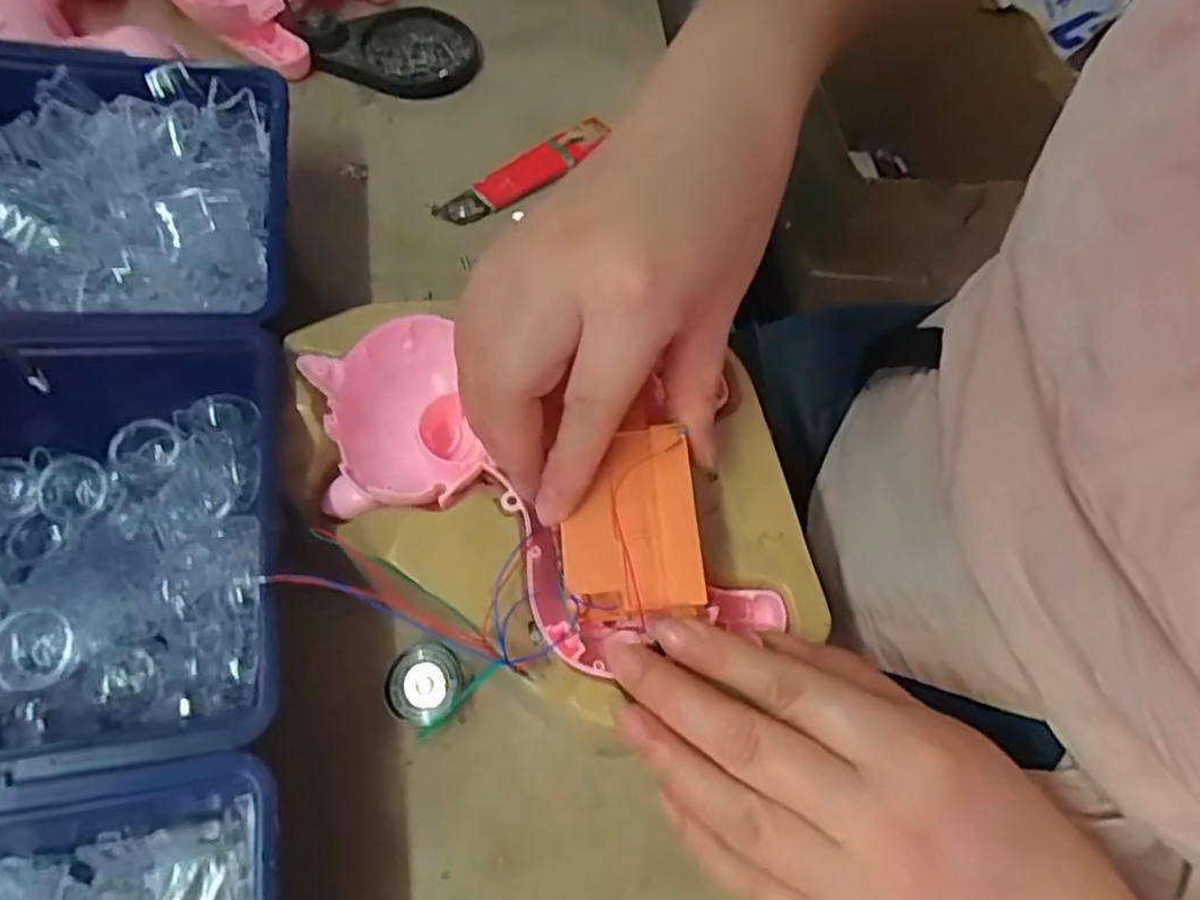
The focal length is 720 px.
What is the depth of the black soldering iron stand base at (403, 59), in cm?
40.2
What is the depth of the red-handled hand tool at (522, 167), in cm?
37.2
